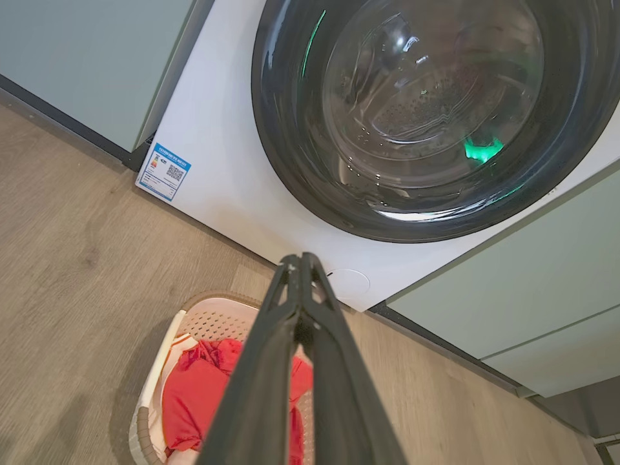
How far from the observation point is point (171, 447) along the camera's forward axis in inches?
15.65

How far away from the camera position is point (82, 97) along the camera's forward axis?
508mm

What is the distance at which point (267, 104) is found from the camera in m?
0.446

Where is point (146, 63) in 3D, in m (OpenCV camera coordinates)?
(-0.244, -0.253, 0.459)

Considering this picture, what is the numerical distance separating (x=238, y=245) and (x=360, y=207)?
12.36 inches

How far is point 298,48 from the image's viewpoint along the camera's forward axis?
1.326 feet

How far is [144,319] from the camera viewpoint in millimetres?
513

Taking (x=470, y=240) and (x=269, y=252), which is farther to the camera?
(x=269, y=252)

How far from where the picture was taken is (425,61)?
16.94 inches

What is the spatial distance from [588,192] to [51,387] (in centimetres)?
87.2

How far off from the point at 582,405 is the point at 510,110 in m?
1.401

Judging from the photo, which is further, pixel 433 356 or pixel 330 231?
pixel 433 356

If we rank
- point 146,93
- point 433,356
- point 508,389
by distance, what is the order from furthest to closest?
point 508,389, point 433,356, point 146,93

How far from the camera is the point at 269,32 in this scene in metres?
0.383

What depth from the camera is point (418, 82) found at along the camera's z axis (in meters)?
0.451

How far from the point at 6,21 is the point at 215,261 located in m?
0.511

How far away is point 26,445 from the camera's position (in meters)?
0.349

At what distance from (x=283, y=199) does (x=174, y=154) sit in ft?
0.685

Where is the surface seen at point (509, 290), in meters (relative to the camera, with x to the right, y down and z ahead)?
(0.465, 0.135, 0.735)

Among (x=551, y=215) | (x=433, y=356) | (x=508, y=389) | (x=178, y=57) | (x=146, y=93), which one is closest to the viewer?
(x=178, y=57)

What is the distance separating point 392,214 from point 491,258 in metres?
0.275

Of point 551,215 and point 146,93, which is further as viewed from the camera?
point 551,215

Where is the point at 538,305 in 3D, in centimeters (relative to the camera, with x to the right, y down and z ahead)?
(55.8, 17.8, 76.7)
